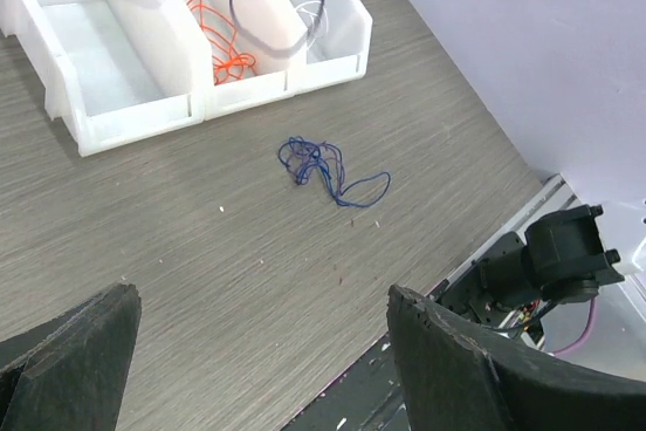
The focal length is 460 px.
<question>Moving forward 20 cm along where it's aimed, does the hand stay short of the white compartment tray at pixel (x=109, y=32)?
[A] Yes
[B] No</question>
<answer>[A] Yes</answer>
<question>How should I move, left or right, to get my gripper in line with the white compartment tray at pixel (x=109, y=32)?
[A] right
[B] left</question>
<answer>[B] left</answer>
